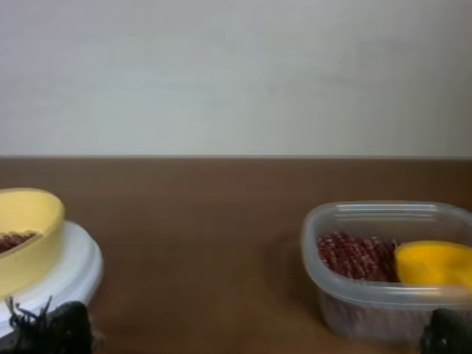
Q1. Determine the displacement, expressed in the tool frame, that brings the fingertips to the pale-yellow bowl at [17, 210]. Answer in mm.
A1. left 243, down 87 and forward 234

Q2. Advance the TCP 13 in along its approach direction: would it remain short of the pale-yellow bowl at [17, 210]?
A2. No.

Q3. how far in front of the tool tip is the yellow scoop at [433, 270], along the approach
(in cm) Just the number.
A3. 14.7

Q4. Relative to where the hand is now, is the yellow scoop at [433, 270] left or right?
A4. right

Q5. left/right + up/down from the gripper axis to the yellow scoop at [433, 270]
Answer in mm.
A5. right 130 and down 91

